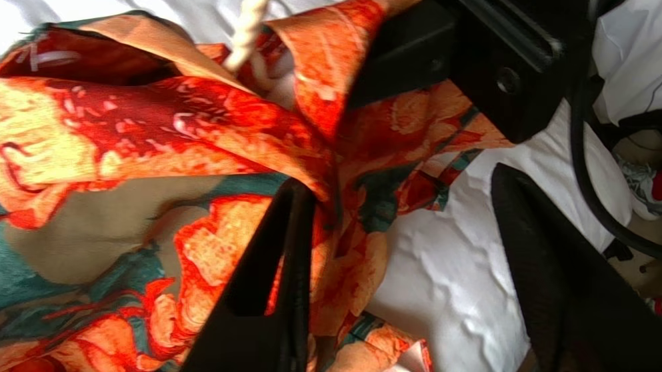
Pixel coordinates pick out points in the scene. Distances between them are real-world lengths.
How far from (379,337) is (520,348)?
0.188 metres

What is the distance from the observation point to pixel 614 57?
1004mm

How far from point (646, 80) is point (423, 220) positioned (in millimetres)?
870

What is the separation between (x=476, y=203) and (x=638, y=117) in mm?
908

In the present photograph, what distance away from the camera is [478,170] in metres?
0.506

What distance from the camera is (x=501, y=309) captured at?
460mm

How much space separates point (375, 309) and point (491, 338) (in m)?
0.139

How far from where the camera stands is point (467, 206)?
19.16 inches

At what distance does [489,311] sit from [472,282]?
0.119 ft

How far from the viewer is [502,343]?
1.489 ft

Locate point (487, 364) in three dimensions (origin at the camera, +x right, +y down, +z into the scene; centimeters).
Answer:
(16.6, 19.0, 44.3)

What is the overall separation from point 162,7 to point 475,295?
436mm

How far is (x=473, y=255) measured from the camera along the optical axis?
46.8cm

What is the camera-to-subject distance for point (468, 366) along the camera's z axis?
0.434 meters

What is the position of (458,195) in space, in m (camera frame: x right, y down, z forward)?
(0.146, 0.010, 0.488)

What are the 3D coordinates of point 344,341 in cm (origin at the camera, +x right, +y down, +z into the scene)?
(1.2, 14.5, 39.8)

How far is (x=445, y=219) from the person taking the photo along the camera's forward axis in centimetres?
47.3

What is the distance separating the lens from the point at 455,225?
0.474 meters
